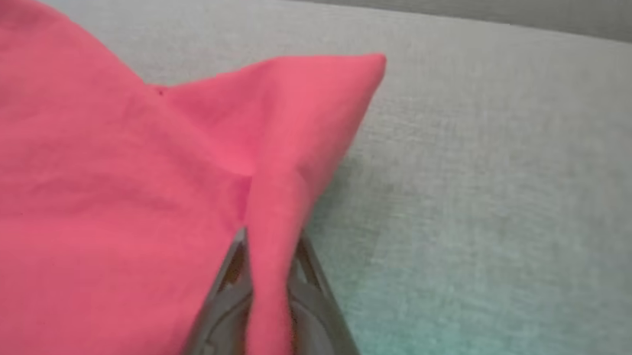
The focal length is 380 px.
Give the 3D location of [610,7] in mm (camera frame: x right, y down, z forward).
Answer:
(281, -163, 401)

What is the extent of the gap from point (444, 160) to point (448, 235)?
3.7 centimetres

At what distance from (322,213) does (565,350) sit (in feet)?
0.26

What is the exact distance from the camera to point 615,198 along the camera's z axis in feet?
0.48

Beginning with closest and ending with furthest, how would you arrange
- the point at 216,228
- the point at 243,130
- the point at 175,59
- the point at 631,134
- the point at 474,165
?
the point at 216,228 → the point at 243,130 → the point at 474,165 → the point at 631,134 → the point at 175,59

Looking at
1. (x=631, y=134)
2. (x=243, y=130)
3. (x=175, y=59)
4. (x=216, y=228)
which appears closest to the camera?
(x=216, y=228)

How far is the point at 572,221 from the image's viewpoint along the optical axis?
0.14 metres

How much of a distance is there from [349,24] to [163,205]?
186 millimetres

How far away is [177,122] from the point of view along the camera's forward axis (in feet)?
0.42

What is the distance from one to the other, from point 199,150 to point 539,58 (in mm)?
197

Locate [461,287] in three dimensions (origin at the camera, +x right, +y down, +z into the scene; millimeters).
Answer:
(43, 33, 118)

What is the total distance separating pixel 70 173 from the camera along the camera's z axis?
108mm

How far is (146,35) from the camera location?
0.23m

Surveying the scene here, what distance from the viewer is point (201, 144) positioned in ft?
0.41

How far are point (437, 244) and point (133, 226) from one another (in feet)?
0.32

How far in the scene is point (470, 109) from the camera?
181 millimetres

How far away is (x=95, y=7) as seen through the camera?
0.873ft

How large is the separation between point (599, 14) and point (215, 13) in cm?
37.4

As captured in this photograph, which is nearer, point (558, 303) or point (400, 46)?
point (558, 303)

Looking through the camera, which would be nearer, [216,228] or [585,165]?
[216,228]

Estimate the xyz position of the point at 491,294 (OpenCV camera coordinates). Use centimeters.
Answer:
(5.2, 3.5, 11.7)

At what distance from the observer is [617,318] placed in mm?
114

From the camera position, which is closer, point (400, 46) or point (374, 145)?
point (374, 145)
